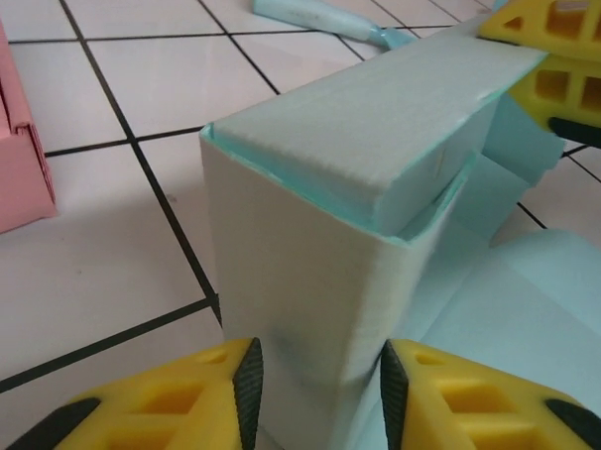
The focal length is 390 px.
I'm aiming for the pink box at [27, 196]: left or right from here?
left
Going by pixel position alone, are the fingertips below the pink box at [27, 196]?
yes
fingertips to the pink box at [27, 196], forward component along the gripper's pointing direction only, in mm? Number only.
62
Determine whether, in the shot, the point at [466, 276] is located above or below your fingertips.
above
